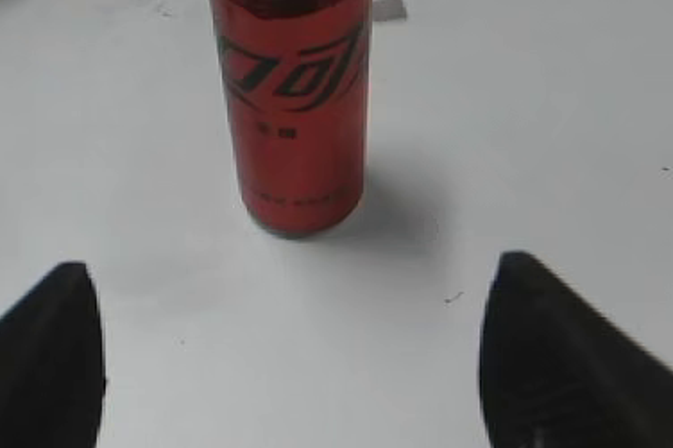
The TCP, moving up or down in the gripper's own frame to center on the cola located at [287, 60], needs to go 2.0 centimetres down.
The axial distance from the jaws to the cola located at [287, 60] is 17.6 centimetres.
